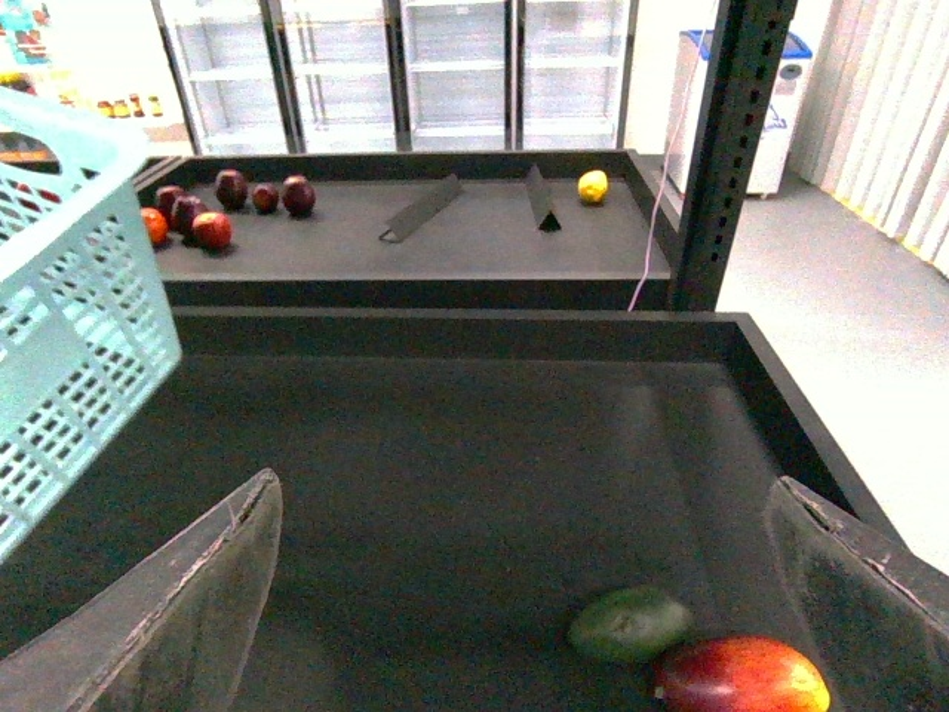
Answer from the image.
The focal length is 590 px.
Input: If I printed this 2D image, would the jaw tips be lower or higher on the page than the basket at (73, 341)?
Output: lower
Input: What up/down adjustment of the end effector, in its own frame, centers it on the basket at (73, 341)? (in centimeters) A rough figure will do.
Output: 9 cm down
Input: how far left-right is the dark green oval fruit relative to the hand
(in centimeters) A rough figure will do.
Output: 12 cm to the right
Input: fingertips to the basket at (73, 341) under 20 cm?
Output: no
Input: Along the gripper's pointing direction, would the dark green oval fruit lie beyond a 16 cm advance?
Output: yes
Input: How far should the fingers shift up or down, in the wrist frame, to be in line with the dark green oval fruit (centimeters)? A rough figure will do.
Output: 34 cm down
